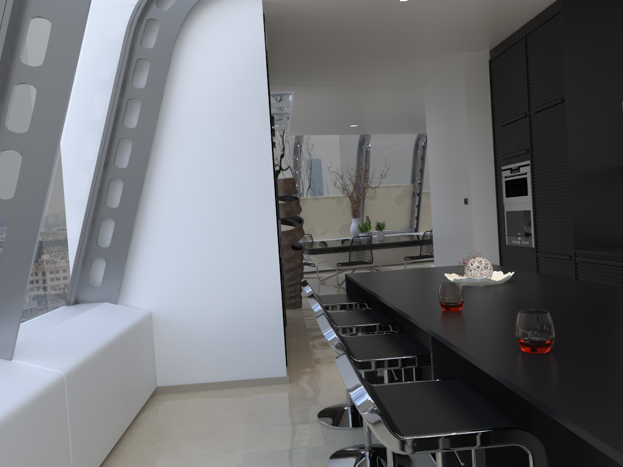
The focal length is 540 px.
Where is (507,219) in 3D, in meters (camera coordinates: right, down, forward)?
(2.02, -0.15, 5.54)

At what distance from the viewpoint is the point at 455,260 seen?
638 centimetres

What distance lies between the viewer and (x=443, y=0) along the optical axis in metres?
4.27

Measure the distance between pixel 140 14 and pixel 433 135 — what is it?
416cm

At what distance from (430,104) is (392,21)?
2465mm

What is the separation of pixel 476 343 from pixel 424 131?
1010cm

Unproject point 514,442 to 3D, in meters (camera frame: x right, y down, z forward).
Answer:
(0.46, 0.48, 1.23)

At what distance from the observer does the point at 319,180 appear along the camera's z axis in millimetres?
12385

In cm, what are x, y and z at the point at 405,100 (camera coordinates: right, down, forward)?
(139, -197, 796)

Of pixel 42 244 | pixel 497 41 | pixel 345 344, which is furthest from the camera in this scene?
pixel 497 41

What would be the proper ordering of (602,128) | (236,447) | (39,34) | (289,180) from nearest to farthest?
(39,34) → (236,447) → (602,128) → (289,180)

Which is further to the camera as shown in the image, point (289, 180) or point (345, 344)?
point (289, 180)

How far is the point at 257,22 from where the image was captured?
4.04 meters

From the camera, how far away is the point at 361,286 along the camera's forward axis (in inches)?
121

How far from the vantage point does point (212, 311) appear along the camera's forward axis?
407 cm

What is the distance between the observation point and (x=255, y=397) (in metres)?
3.83

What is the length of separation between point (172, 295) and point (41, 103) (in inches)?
78.7

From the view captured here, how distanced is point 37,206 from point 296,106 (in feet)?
19.3

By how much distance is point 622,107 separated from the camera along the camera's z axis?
4.39m

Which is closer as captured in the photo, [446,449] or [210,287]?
[446,449]

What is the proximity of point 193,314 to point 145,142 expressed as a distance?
1316mm

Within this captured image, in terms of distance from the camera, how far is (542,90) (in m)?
4.71

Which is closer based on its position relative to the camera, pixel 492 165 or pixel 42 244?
pixel 42 244
